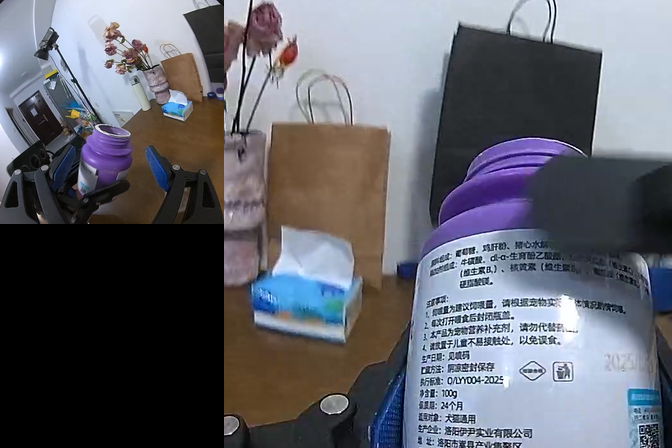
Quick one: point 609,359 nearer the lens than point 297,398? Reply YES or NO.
YES
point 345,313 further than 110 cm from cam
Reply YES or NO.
NO
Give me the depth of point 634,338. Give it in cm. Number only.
7.1
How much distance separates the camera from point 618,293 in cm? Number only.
7.3
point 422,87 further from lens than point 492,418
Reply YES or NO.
YES
